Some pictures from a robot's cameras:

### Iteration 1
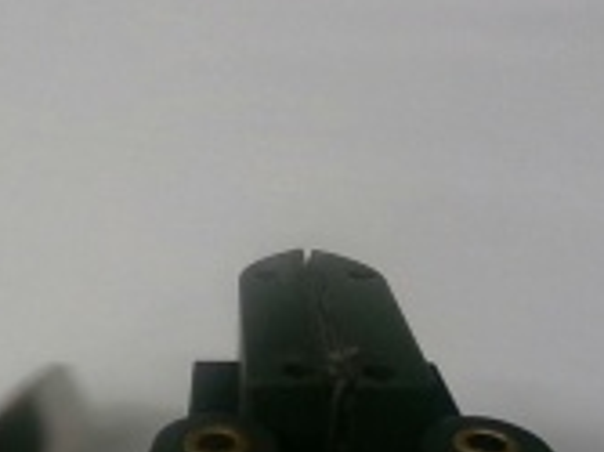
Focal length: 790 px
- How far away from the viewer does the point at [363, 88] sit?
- The camera is 24.0cm from the point at [363, 88].
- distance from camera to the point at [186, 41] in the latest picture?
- About 26.2cm from the camera.

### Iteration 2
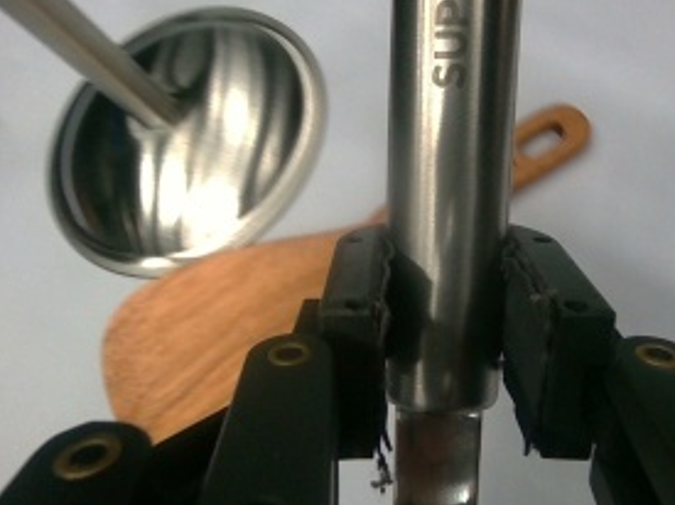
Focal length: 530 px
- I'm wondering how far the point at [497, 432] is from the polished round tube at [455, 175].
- Somewhere around 12.9cm.
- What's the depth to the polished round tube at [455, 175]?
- 8.9cm from the camera.
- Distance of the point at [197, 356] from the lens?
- Approximately 22.0cm.
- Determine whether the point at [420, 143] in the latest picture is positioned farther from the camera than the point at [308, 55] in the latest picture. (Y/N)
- N
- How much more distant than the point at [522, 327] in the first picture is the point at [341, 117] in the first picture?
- My estimate is 5.0cm.
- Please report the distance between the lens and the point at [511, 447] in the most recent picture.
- About 18.2cm from the camera.
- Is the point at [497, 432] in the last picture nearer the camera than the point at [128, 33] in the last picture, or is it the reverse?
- The point at [497, 432] in the last picture is nearer.
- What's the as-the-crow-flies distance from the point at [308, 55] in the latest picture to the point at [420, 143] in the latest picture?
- Straight line: 18.6cm.
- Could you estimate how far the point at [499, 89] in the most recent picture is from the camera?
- Close to 8.8cm.
